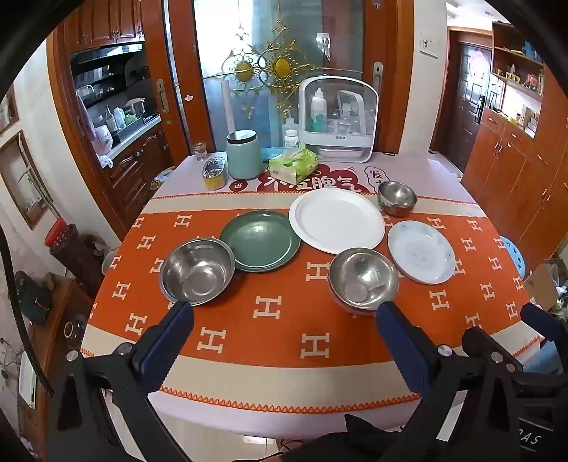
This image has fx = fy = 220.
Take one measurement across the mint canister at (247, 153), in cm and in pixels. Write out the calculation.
True span: about 10.1 cm
Endpoints: (226, 157), (260, 152)
Span in pixels = sqrt((260 - 226)^2 + (157 - 152)^2) = 34 px
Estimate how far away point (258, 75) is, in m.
0.633
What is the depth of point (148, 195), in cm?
155.1
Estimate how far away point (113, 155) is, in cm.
105.3
